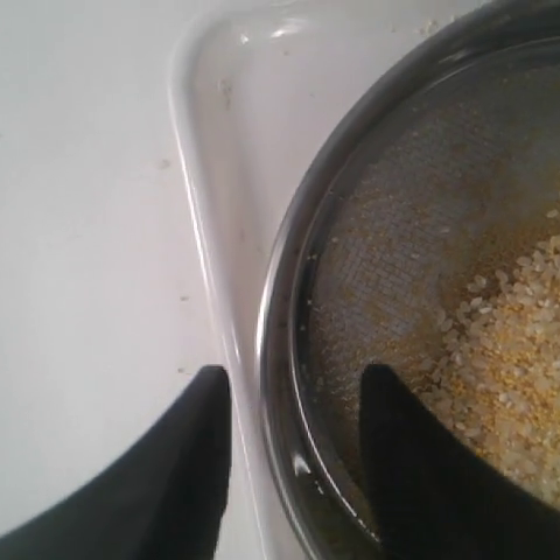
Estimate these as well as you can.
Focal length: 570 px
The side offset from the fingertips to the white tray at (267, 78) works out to 9 millimeters left.
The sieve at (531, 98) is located 136 millimeters from the end effector's fingertips.
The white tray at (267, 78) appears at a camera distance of 198 millimeters.
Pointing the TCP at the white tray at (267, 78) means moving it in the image up.
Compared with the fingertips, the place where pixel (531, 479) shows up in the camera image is lower.
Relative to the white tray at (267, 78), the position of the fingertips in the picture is lower.
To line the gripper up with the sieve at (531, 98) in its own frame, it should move 79 millimeters right and 53 millimeters up.
